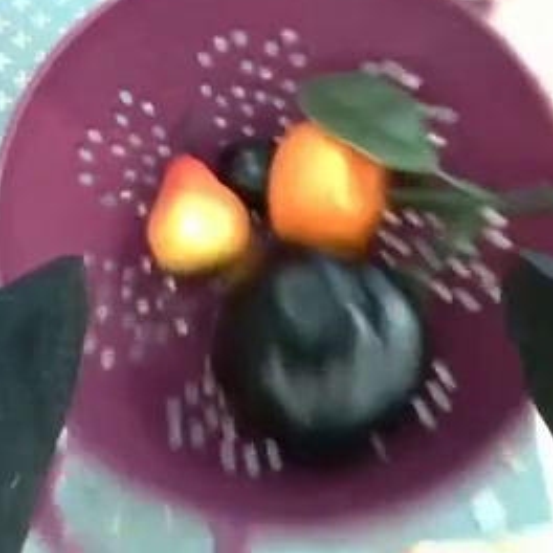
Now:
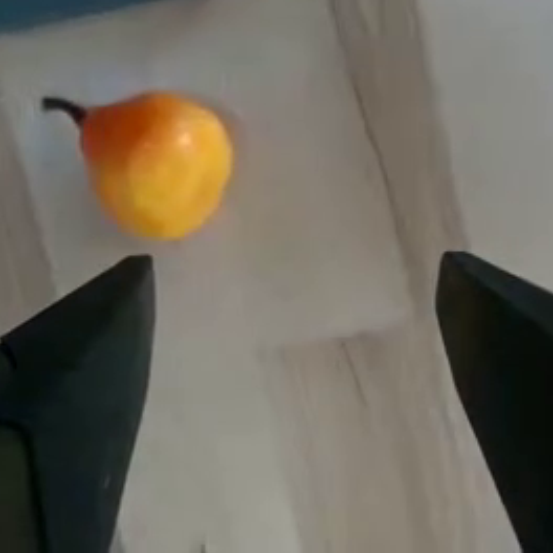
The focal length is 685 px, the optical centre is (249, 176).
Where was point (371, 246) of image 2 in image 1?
out of view
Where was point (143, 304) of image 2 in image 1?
on the gripper
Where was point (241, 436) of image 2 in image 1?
out of view
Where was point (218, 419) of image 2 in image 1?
out of view
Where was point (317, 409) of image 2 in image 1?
out of view
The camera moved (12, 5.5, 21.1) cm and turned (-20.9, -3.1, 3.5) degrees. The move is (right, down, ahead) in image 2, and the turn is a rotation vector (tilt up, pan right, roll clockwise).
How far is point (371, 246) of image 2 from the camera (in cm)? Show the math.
Match in image 1: out of view, so can't triangulate
Depth ≈ 16.6 cm
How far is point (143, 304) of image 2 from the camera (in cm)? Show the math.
Match in image 1: it moves with the camera, so can't triangulate
Depth ≈ 9.5 cm
